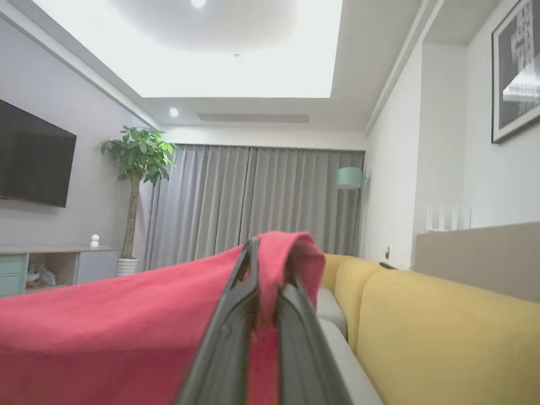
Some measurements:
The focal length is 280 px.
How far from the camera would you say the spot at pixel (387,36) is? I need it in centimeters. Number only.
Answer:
221.2
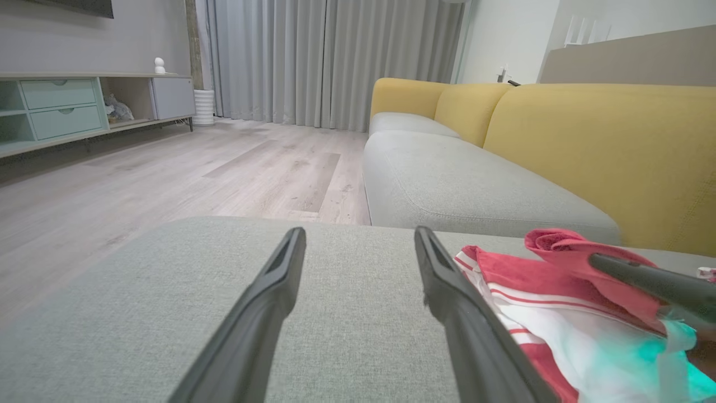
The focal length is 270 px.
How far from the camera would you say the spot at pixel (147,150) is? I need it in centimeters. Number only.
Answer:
192.2
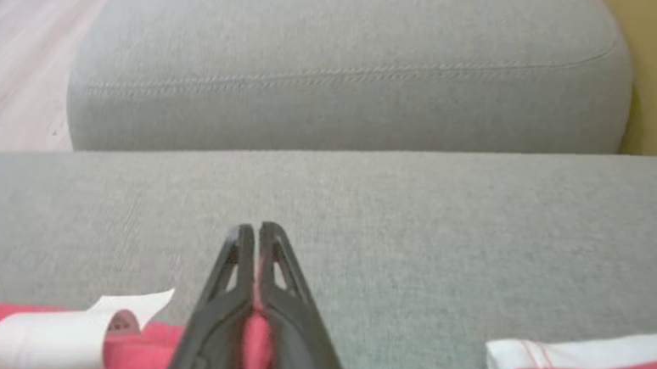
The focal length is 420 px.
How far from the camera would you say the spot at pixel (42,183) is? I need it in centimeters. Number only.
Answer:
24.2
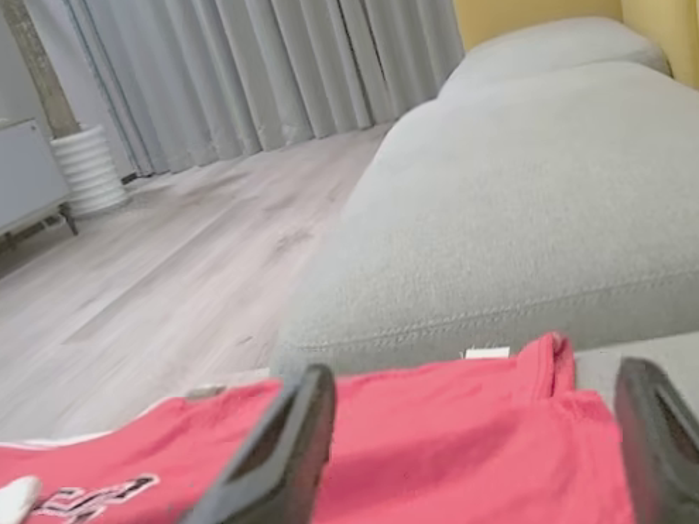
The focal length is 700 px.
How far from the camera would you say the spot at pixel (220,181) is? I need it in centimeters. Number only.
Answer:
340.3
